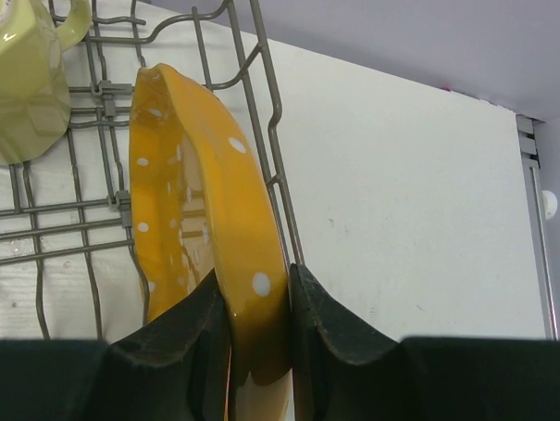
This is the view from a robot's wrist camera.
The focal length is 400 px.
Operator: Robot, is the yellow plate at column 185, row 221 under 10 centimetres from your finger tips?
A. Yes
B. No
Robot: A
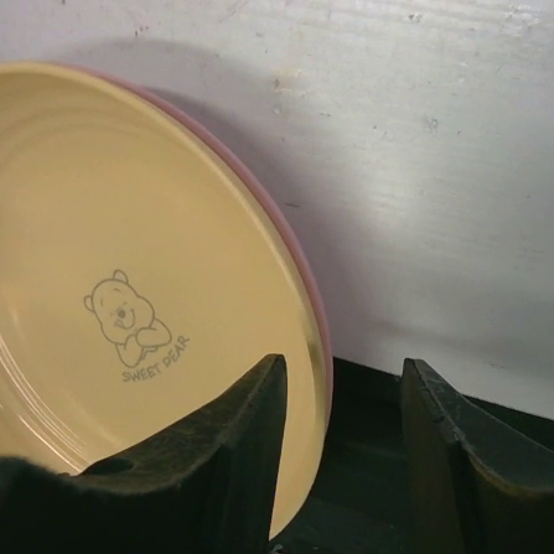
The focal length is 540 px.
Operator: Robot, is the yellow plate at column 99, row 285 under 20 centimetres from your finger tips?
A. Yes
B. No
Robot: A
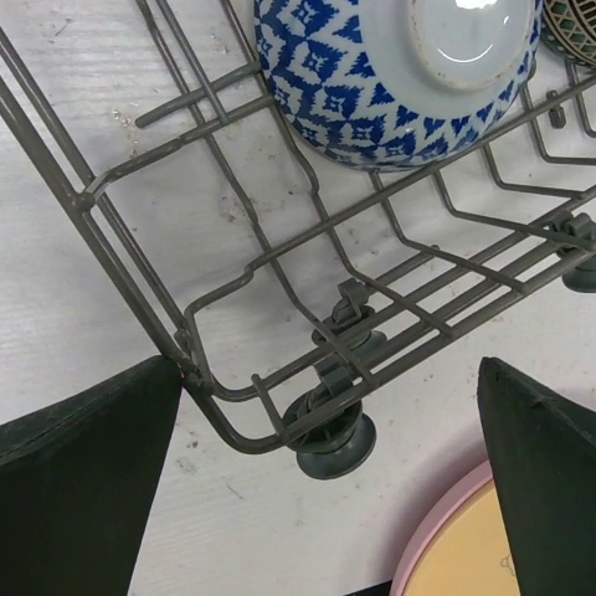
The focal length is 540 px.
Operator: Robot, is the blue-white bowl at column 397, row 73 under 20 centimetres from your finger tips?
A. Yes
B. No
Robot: A
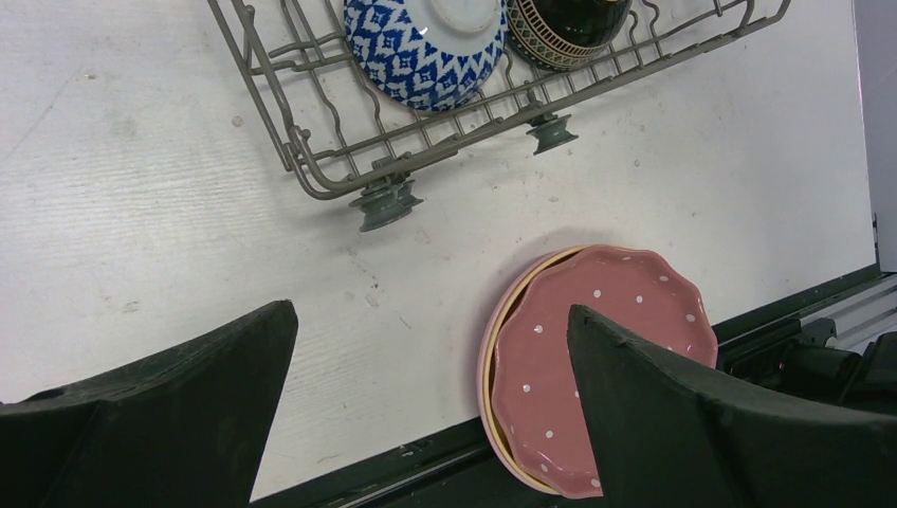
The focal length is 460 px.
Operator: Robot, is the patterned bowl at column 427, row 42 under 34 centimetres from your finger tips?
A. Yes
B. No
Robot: A
